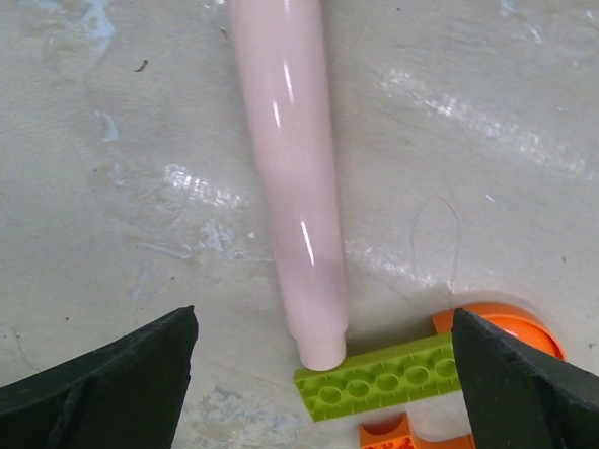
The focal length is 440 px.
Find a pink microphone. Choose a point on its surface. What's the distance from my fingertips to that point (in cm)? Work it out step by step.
Where the fingertips would meet: pixel (323, 318), depth ~ 14.8 cm
Pink microphone: pixel (291, 183), depth ~ 18.2 cm
Forward = object depth - fingertip depth = 18.2 - 14.8 = 3.4 cm
Right of the fingertips ~ -1.5 cm
Down from the fingertips ~ -5.1 cm
Total distance = sqrt(forward**2 + right**2 + down**2) = sqrt(3.4**2 + (-1.5)**2 + (-5.1)**2) = 6.3 cm
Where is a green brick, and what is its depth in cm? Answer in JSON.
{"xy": [383, 377], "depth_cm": 23.0}
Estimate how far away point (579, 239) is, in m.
0.226
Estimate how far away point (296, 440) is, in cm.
27.8
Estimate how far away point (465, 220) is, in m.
0.221
